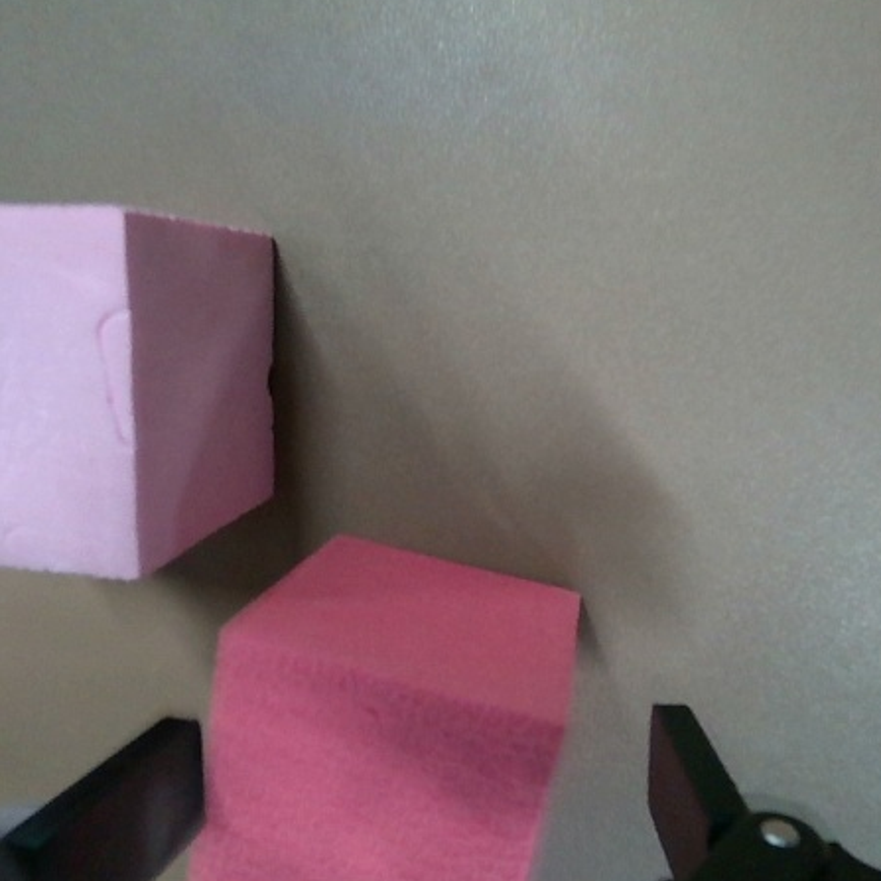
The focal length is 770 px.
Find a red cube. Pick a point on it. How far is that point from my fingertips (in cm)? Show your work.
Where the fingertips would meet: at (427, 742), depth ≈ 16.4 cm
Red cube: at (391, 740), depth ≈ 12.6 cm
Ahead = object depth - fingertip depth = 12.6 - 16.4 = -3.8 cm
Right of the fingertips ≈ -0.4 cm
Down from the fingertips ≈ -1.5 cm
Straight-line distance = sqrt(ahead^2 + right^2 + down^2) = sqrt((-3.8)^2 + (-0.4)^2 + (-1.5)^2) = 4.1 cm
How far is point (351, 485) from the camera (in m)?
0.183
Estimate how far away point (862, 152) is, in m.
0.155
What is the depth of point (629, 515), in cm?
17.5
